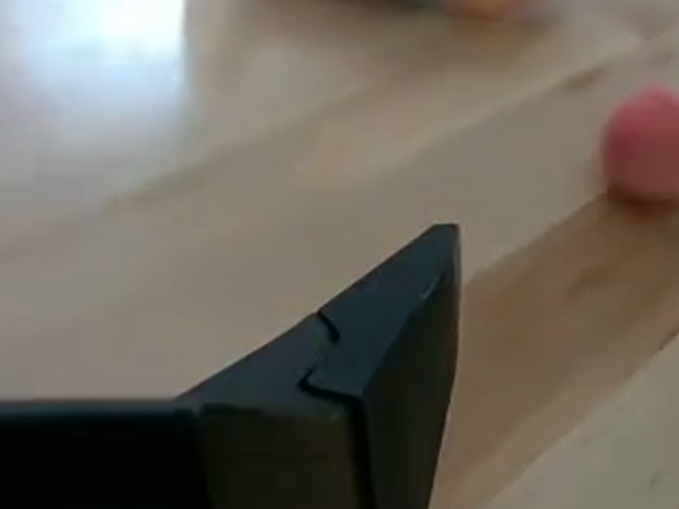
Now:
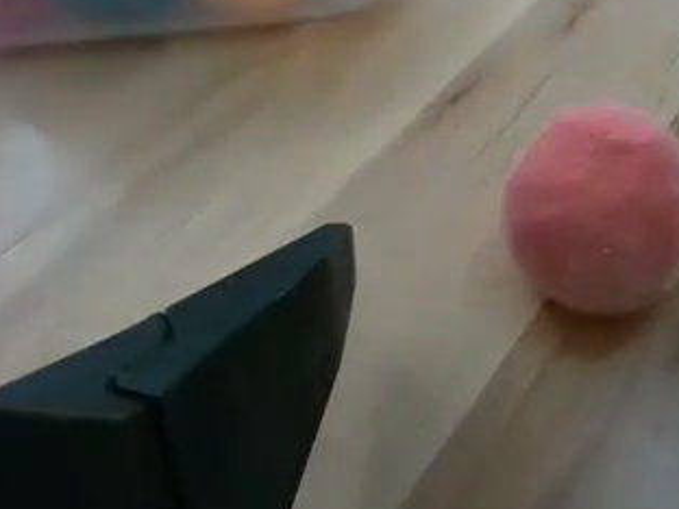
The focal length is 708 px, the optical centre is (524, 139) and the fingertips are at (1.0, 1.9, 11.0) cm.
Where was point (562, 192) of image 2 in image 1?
[639, 123]
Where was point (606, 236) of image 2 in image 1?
[657, 149]
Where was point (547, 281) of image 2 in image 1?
[616, 170]
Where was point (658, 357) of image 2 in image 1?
[662, 235]
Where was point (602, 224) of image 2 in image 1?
[657, 142]
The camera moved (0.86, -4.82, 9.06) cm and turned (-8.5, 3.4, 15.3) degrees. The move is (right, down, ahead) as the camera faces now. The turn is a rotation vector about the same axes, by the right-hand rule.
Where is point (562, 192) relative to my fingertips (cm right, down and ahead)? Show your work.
Same point in image 1: (639, 123)
Lens distortion: small
Without the rotation = (639, 123) rotated by (8.5, -3.4, -15.3) degrees = (576, -6)
Parallax in y = -6 - 192 = -198 px
Pixels from centre = -6 - 139 = -145 px
Depth = (focal length · move down - pixels from centre · move ahead) / parallax = (708 · (-4.82) - (-145) · 9.06) / (-198) = (-3412.56 - (-1313.7)) / (-198) = -2098.86 / (-198) = 10.6 cm
Right of the camera = (x - centre x) · depth / focal length = (562 - 524) · 10.6 / 708 = 0.6 cm
Down from the camera = (y - centre y) · depth / focal length = (192 - 139) · 10.6 / 708 = 0.8 cm
From the fingertips = (right, down, depth) - fingertips = (0.6, 0.8, 10.6) - (1.0, 1.9, 11.0) = (-0.4, -1.1, -0.4) cm
Between the fingers? maybe
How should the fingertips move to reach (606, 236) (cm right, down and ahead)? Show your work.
Same point in image 1: (657, 149)
Lens distortion: small
Without the rotation = (657, 149) rotated by (8.5, -3.4, -15.3) degrees = (600, 15)
Parallax in y = 15 - 236 = -221 px
Pixels from centre = 15 - 139 = -124 px
Depth = (focal length · move down - pixels from centre · move ahead) / parallax = (708 · (-4.82) - (-124) · 9.06) / (-221) = (-3412.56 - (-1123.44)) / (-221) = -2289.12 / (-221) = 10.4 cm
Right of the camera = (x - centre x) · depth / focal length = (606 - 524) · 10.4 / 708 = 1.2 cm
Down from the camera = (y - centre y) · depth / focal length = (236 - 139) · 10.4 / 708 = 1.4 cm
From the fingertips = (right, down, depth) - fingertips = (1.2, 1.4, 10.4) - (1.0, 1.9, 11.0) = (0.2, -0.5, -0.6) cm
Between the fingers? yes
